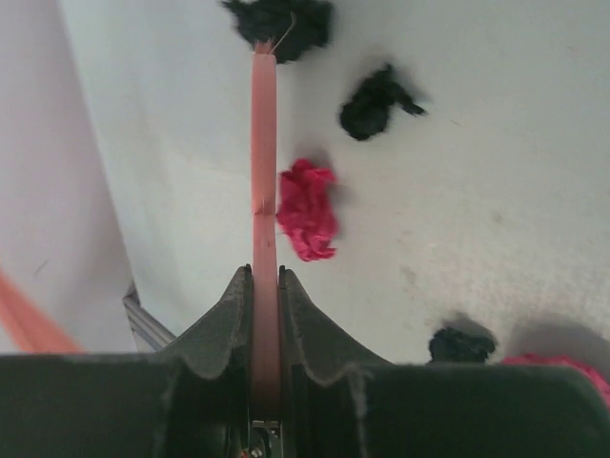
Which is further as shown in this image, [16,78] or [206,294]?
[16,78]

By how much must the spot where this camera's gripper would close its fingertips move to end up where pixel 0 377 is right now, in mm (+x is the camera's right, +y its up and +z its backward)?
(-10, 5, 119)

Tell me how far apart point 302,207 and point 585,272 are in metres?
0.16

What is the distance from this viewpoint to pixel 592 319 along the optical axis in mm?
204

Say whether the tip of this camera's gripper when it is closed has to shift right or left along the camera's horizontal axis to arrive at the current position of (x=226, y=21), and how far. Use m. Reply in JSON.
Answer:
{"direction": "left", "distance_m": 0.045}

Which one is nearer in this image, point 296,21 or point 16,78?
point 296,21

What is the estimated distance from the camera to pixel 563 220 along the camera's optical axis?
197mm

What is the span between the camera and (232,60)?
0.31m

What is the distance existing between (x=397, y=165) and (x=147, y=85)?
296 millimetres

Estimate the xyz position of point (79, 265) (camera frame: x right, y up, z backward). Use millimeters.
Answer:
(-388, -63, -674)

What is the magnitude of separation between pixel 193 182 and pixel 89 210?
347mm

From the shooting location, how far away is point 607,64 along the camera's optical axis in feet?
0.55

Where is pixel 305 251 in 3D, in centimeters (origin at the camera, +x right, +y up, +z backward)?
(0.0, -1.6, -29.8)

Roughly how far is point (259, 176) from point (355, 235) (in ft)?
0.47

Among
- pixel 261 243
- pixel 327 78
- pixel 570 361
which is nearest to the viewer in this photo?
pixel 261 243

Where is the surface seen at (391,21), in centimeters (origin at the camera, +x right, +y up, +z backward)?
(4.4, 10.8, -21.7)

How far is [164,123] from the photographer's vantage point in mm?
417

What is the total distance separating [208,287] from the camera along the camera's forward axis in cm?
48.2

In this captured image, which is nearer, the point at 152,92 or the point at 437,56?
the point at 437,56

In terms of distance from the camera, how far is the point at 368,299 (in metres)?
0.30

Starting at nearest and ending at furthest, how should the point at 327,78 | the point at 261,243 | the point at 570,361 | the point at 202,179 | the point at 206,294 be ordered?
the point at 261,243 → the point at 570,361 → the point at 327,78 → the point at 202,179 → the point at 206,294

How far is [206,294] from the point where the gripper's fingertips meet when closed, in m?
0.37

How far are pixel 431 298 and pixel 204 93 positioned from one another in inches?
9.72

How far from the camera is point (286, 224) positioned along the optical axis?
285mm

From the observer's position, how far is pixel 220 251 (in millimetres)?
431

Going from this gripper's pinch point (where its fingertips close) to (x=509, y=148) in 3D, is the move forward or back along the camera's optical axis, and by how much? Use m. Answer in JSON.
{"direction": "forward", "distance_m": 0.053}

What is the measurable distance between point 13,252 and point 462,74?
2.166 feet
